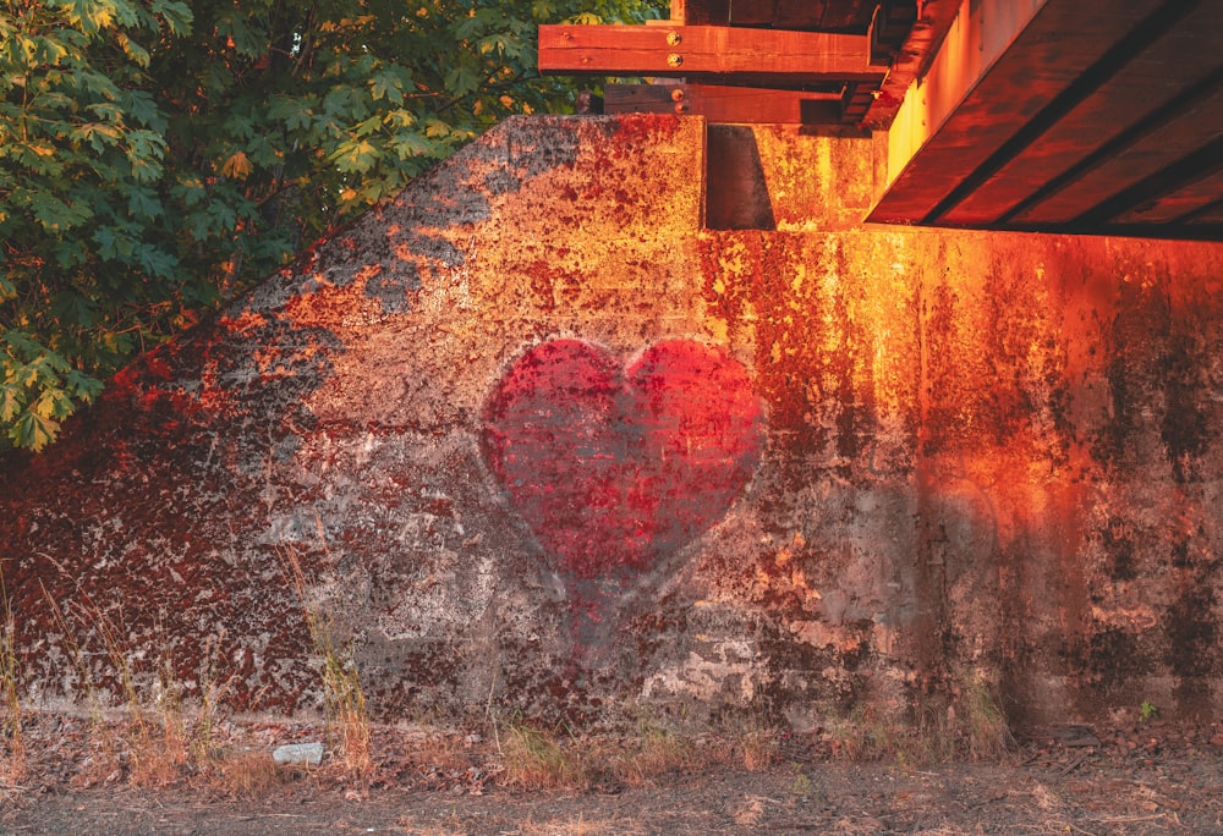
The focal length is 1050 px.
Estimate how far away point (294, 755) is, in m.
4.730
